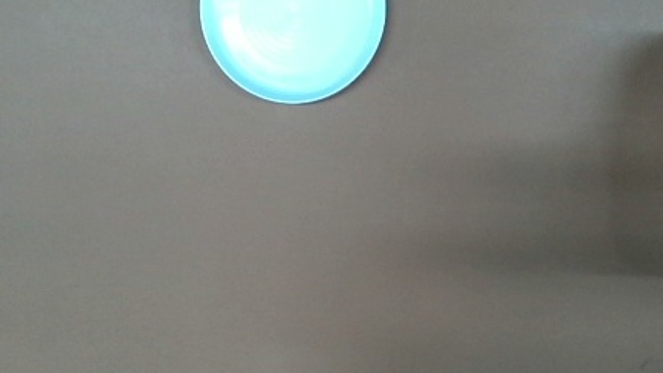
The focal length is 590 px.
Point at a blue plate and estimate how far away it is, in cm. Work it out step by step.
Location: (294, 8)
Opposite edges: (199, 7), (387, 7)
Span in pixels = 387 − 199 = 188 px
Physical span ≈ 18.8 cm
Depth = focal length × physical span ÷ span in pixels = 590 × 18.8 ÷ 188 = 59.0 cm
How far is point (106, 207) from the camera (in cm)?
64.5
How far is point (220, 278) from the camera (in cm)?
65.7
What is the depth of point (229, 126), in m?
0.627
